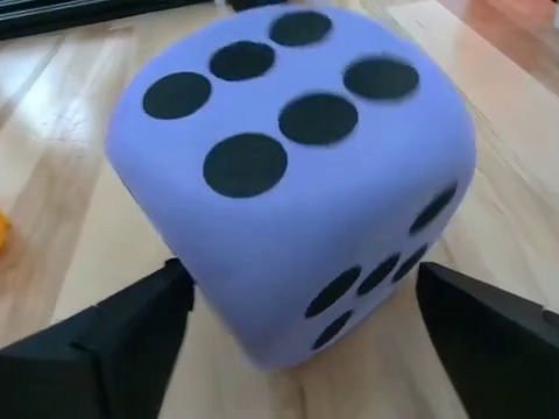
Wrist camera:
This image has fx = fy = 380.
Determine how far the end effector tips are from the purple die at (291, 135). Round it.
4cm.
